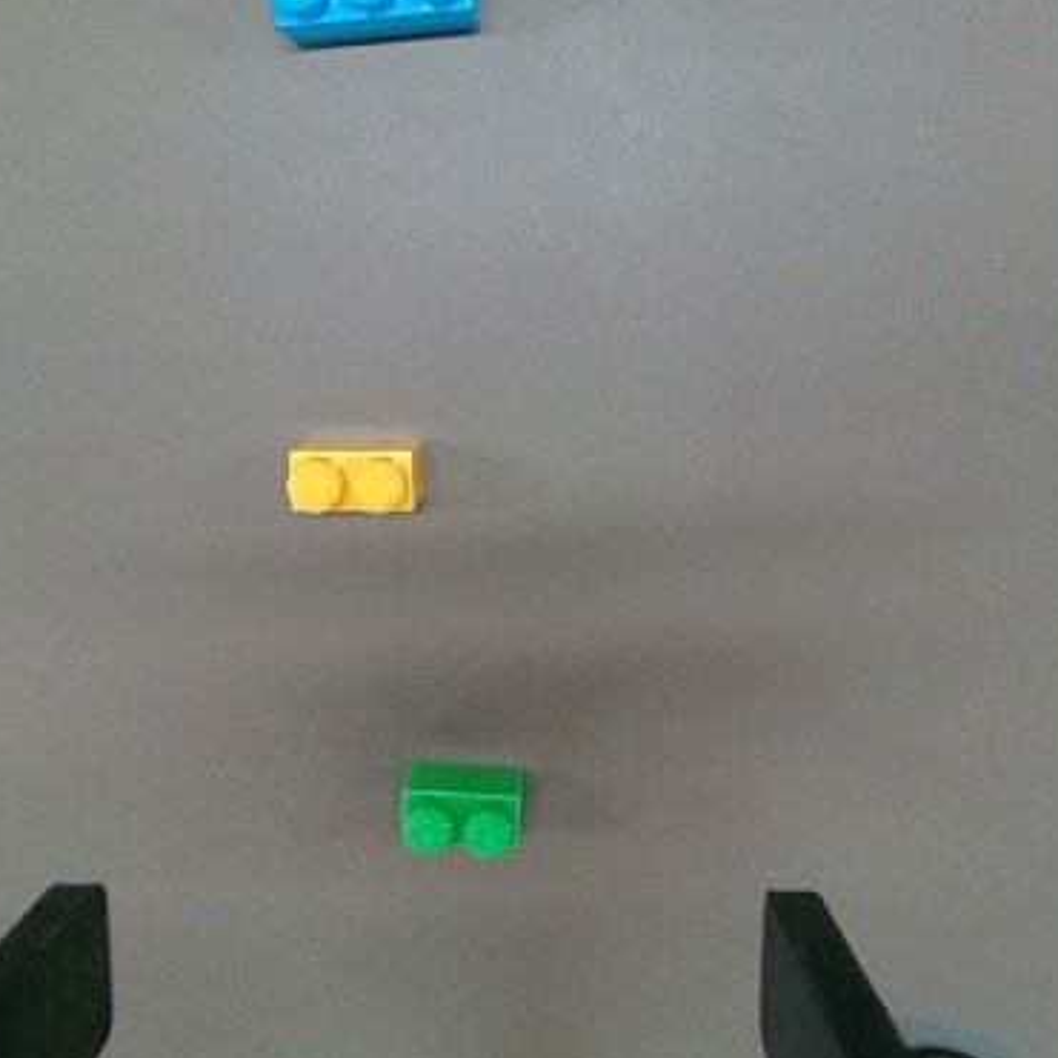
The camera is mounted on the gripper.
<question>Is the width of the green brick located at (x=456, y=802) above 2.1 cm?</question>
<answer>Yes.</answer>
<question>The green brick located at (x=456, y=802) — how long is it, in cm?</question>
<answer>6.3 cm.</answer>
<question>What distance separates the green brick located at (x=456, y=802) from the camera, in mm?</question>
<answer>584 mm.</answer>
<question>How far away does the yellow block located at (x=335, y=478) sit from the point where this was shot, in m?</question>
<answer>0.549 m.</answer>
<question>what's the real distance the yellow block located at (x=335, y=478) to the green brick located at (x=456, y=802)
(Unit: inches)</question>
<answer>7.2 in.</answer>
